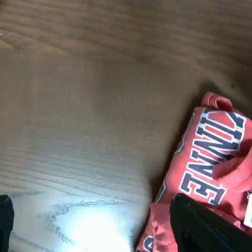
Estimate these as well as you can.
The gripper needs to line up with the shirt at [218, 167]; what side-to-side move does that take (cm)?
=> right 12.5
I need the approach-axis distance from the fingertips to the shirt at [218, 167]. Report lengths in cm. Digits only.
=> 11.4
